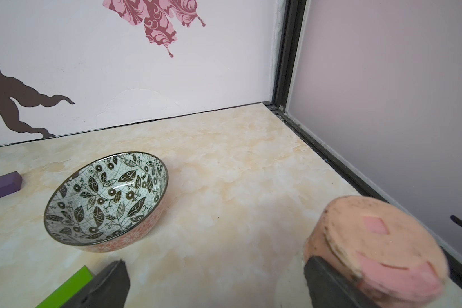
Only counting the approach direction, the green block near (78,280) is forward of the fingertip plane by 0.039 meters.
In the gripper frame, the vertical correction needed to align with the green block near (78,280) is 0.069 meters down.
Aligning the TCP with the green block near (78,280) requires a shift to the left.
